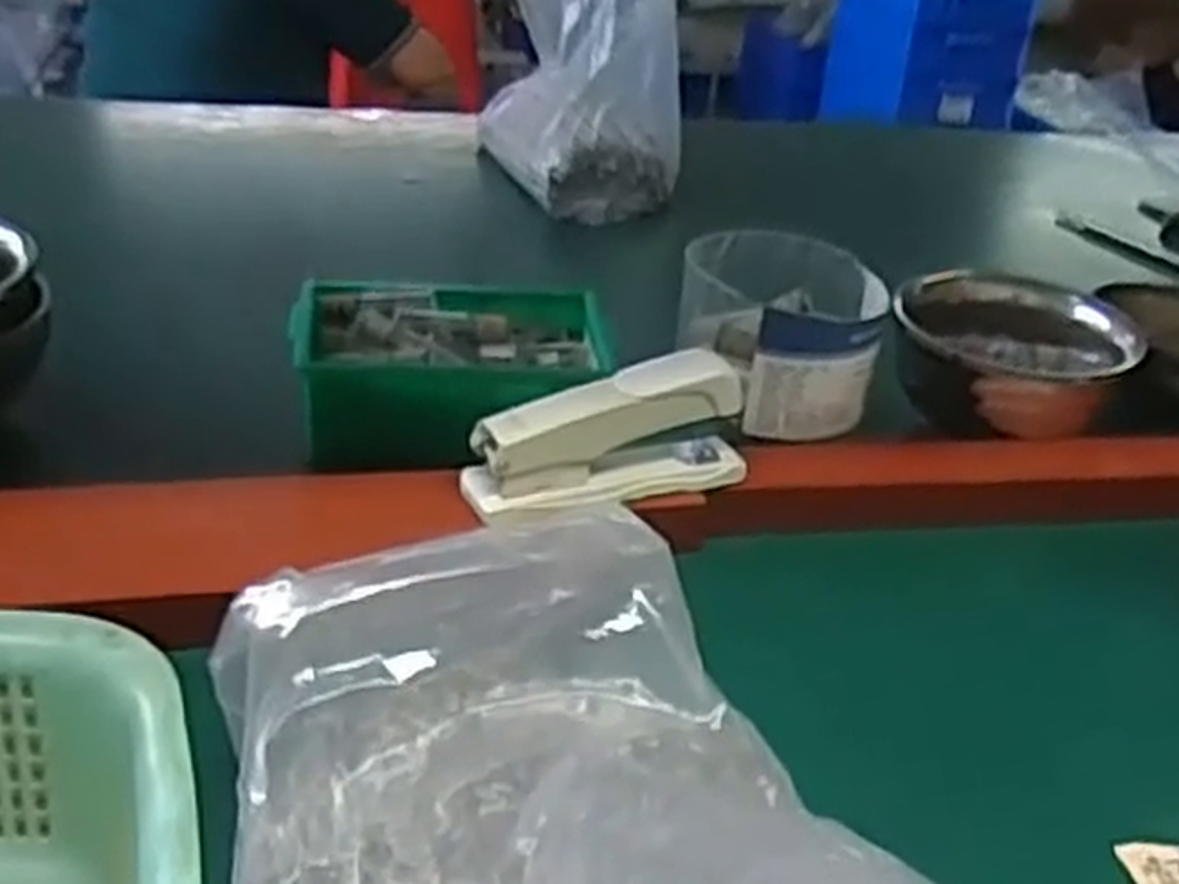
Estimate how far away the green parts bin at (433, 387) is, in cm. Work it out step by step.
Endpoints: (292, 363), (614, 363)
Real size ≈ 15.7 cm
Apparent size = 614 − 292 = 322 px
Focal length ≈ 1380 px
Distance = focal length × real size ÷ apparent size = 1380 × 15.7 ÷ 322 = 67.3 cm
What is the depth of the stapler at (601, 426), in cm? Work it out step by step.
Endpoints: (471, 444), (744, 404)
Real size ≈ 11.4 cm
Apparent size = √((744 − 471)² + (444 − 404)²) = 276 px
Distance = focal length × real size ÷ apparent size = 1380 × 11.4 ÷ 276 = 57.0 cm
